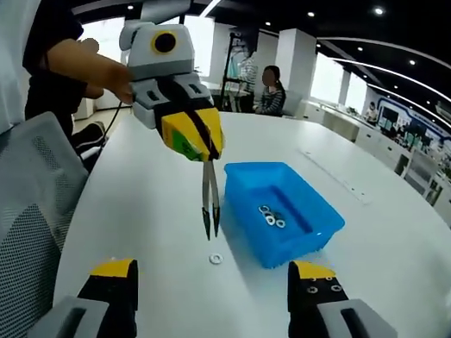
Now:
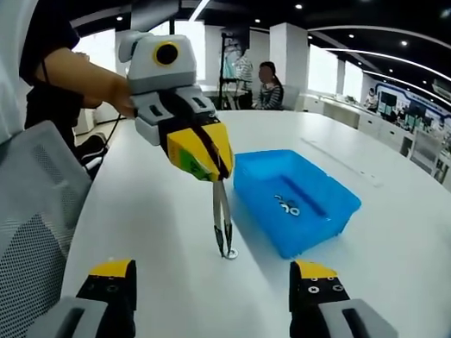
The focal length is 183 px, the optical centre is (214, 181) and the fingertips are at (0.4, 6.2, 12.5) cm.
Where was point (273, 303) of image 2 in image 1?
[253, 310]
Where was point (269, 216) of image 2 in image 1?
[255, 227]
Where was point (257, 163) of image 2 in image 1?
[248, 173]
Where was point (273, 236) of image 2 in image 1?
[257, 246]
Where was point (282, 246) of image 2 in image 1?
[265, 256]
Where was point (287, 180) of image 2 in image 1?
[276, 191]
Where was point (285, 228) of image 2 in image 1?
[269, 240]
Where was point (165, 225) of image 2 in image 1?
[155, 224]
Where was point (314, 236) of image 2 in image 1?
[296, 249]
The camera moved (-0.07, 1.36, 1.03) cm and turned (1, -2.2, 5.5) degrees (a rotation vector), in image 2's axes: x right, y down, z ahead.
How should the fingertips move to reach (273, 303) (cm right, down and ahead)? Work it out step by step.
Same point in image 1: (253, 310)
Lens distortion: too large to triangulate
Depth ≈ 13.2 cm
Right of the camera ≈ 5.4 cm
Down from the camera ≈ 11.1 cm
From the fingertips = (right, down, depth) − fingertips = (5.4, 11.1, 13.2) − (0.4, 6.2, 12.5) = (5.0, 4.9, 0.7) cm
Between the fingers? no
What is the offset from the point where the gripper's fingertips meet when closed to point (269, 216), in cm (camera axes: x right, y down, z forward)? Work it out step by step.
Same point in image 1: (255, 227)
Lens distortion: small
Without the rotation = (255, 227) rotated by (-1, 2.2, -5.5) degrees = (267, 226)
Disparity in y = 226 − 216 = 10 px
Pixels from centre = 226 − 181 = 45 px
Depth = (focal length × move down − pixels from centre × move ahead) ÷ disparity = (183 × 1.36 − 45 × 1.03) ÷ 10 = (248.88 − 46.35) ÷ 10 = 202.53 ÷ 10 = 20.3 cm
Right of the camera ≈ 6.4 cm
Down from the camera ≈ 4.1 cm
From the fingertips = (right, down, depth) − fingertips = (6.4, 4.1, 20.3) − (0.4, 6.2, 12.5) = (6.0, -2.1, 7.8) cm
Between the fingers? no
